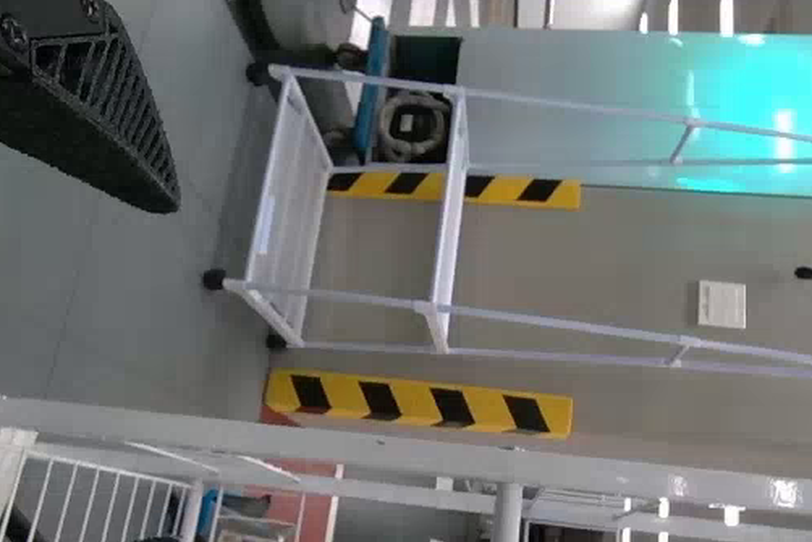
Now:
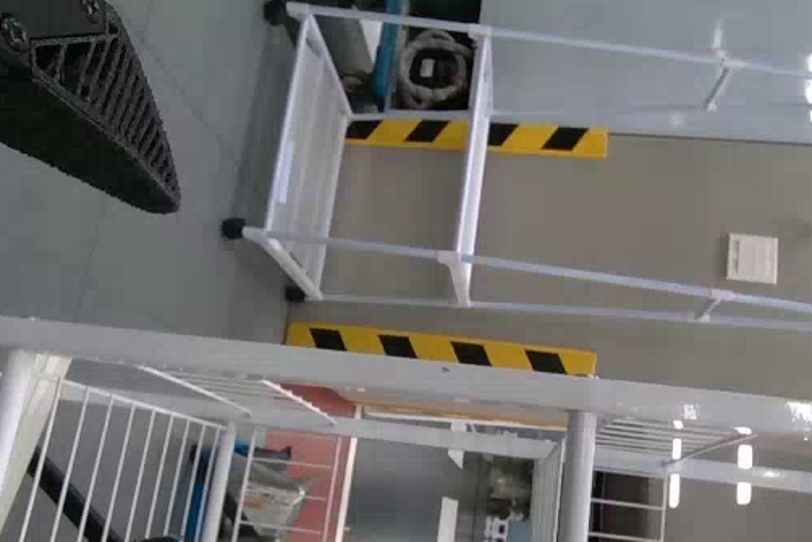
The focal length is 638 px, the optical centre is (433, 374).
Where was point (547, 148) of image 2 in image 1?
[522, 199]
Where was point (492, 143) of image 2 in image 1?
[469, 194]
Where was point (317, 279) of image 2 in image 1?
[298, 327]
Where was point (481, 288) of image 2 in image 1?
[458, 336]
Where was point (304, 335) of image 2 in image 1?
[285, 382]
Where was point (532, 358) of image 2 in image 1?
[510, 403]
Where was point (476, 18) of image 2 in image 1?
[452, 79]
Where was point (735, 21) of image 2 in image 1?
[698, 81]
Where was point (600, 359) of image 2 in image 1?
[576, 406]
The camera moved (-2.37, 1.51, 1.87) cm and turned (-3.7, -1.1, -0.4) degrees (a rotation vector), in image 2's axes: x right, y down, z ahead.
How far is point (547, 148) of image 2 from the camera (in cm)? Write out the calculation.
Same point in image 1: (522, 199)
Lens distortion: small
Corrected for the turn = (522, 199) rotated by (3.7, 1.1, 0.4) degrees = (538, 154)
Shift in x = 538 - 547 = -9 px, too small to triangulate
Depth by eye ≈ 171.0 cm
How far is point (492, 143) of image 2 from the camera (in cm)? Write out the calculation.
Same point in image 1: (469, 194)
Lens distortion: small
Corrected for the turn = (469, 194) rotated by (3.7, 1.1, 0.4) degrees = (484, 149)
Shift in x = 484 - 492 = -8 px, too small to triangulate
Depth by eye ≈ 173.5 cm
